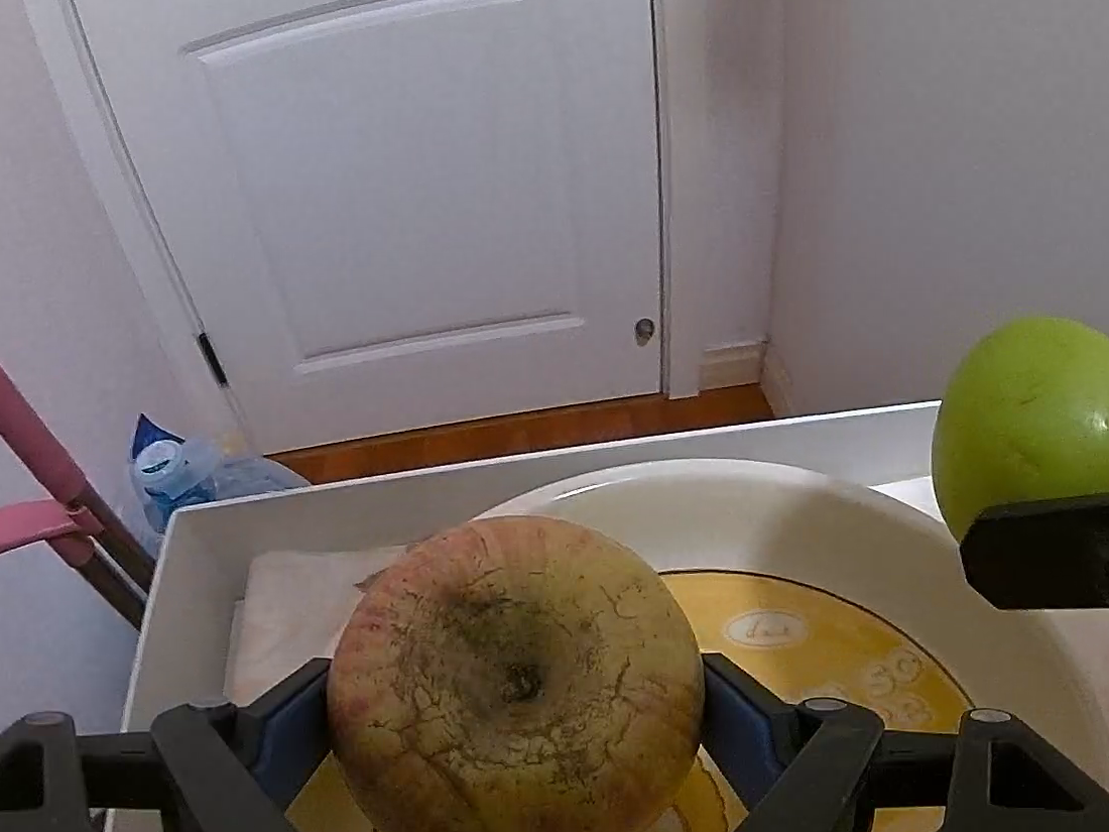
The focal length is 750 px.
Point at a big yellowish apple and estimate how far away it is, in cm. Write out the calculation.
Position in the image: (514, 685)
Edge pixels: (327, 696), (703, 696)
Span in pixels = 703 - 327 = 376 px
Physical span ≈ 6.4 cm
Depth = focal length · physical span / span in pixels = 750 · 6.4 / 376 = 12.8 cm
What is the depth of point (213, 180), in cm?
93.7
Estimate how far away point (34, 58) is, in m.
0.712
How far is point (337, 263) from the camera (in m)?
1.076
